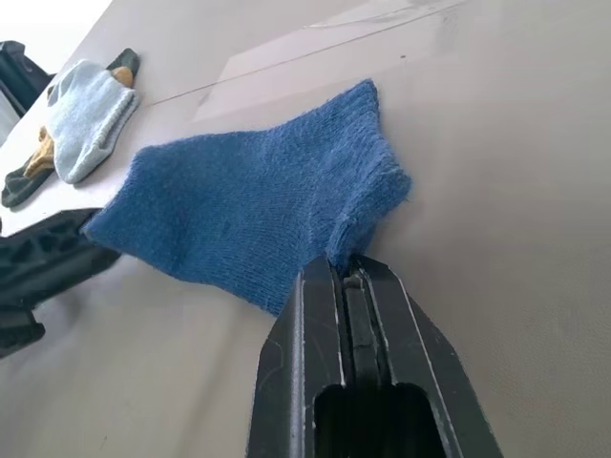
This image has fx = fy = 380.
So which is further, the cuff located at (368, 215) or pixel (532, 93)?
A: pixel (532, 93)
B: the cuff located at (368, 215)
-> A
So which is further, pixel (386, 357) or pixel (339, 190)?
A: pixel (339, 190)
B: pixel (386, 357)
-> A
So which is further, pixel (203, 374) or pixel (574, 256)?
A: pixel (203, 374)
B: pixel (574, 256)
-> A
So which is further, pixel (126, 225) or pixel (520, 289)?
A: pixel (520, 289)
B: pixel (126, 225)
-> B
